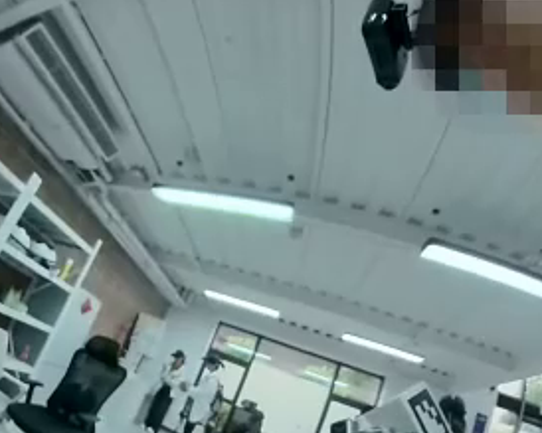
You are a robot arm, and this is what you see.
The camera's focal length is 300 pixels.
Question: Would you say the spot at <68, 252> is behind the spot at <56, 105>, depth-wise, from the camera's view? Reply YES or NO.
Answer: YES

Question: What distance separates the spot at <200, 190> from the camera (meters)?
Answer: That's 2.44 metres.

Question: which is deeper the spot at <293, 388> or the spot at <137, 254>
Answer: The spot at <293, 388> is more distant.

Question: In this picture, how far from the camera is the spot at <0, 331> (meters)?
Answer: Approximately 1.49 metres.

